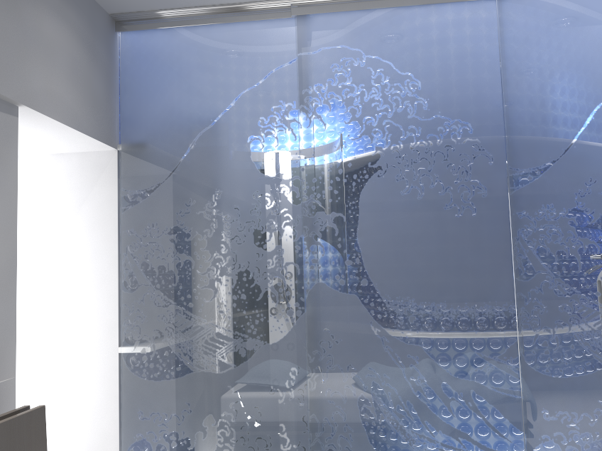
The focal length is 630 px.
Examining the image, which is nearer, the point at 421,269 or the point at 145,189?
the point at 421,269

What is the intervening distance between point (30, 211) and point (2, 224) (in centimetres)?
119

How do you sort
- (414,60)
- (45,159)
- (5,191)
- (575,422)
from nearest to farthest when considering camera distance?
(5,191) < (575,422) < (414,60) < (45,159)

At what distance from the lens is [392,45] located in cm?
334

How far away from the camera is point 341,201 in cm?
332

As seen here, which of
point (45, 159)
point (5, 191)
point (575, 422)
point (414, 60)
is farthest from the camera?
point (45, 159)

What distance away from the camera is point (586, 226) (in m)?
3.12

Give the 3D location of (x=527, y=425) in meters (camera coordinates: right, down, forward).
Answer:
(1.11, 0.98, 3.09)

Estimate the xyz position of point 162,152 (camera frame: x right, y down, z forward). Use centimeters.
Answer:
(-77, -40, 350)

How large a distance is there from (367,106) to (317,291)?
101 cm

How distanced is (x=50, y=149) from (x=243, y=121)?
1.08 meters

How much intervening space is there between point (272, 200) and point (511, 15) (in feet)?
5.18

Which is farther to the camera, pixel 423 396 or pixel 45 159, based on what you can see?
pixel 45 159

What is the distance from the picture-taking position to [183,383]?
134 inches

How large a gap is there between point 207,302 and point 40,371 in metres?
1.03

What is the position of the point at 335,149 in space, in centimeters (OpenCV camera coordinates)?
(18, -40, 334)

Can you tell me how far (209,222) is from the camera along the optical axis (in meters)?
3.44

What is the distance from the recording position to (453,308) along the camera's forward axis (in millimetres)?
3202

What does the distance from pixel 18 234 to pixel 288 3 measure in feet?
6.57

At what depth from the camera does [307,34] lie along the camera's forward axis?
3.41m

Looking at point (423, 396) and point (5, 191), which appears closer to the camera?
point (5, 191)

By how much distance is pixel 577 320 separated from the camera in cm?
309

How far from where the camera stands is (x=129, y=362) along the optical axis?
136 inches
